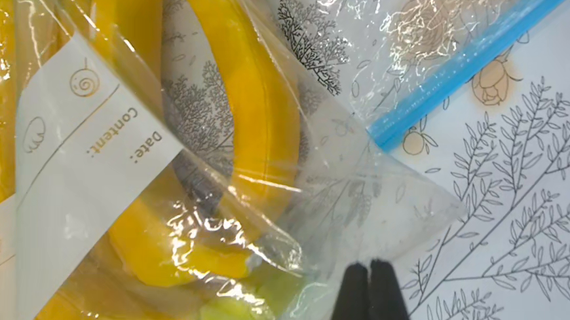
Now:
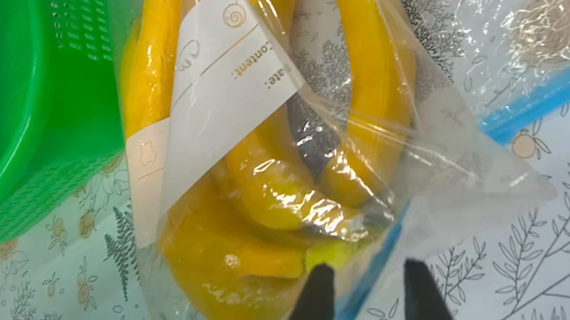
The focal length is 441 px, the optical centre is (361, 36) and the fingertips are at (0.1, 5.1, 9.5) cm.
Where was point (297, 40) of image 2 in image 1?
[173, 66]
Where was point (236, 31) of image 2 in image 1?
[89, 101]
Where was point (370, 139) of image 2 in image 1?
[260, 190]
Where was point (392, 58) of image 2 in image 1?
[276, 87]
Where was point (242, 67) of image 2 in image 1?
[101, 142]
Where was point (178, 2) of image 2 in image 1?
[12, 67]
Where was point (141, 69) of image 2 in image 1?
out of view
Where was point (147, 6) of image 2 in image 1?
out of view
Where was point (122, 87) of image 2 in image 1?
out of view
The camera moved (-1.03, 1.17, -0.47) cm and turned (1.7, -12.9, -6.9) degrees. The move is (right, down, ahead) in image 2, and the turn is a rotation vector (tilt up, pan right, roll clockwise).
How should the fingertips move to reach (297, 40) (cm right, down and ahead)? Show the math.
Same point in image 1: (173, 66)
Lens distortion: small, but non-square pixels can throw off triangulation
Depth by eye ≈ 26.6 cm
Right of the camera = (x − centre x) × depth ÷ focal length = (297 − 361) × 26.6 ÷ 441 = -3.9 cm
Down from the camera = (y − centre y) × depth ÷ focal length = (40 − 36) × 26.6 ÷ 441 = 0.2 cm
From the fingertips = (right, down, depth) − fingertips = (-3.9, 0.2, 26.6) − (0.1, 5.1, 9.5) = (-4.0, -4.9, 17.1) cm
Would closing now pinch that exact spot? no
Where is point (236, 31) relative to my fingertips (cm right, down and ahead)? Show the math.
Same point in image 1: (89, 101)
Lens distortion: small, but non-square pixels can throw off triangulation
Depth by eye ≈ 20.9 cm
Right of the camera = (x − centre x) × depth ÷ focal length = (236 − 361) × 20.9 ÷ 441 = -5.9 cm
Down from the camera = (y − centre y) × depth ÷ focal length = (31 − 36) × 20.9 ÷ 441 = -0.2 cm
From the fingertips = (right, down, depth) − fingertips = (-5.9, -0.2, 20.9) − (0.1, 5.1, 9.5) = (-6.0, -5.3, 11.4) cm
Would closing now pinch that exact spot? no
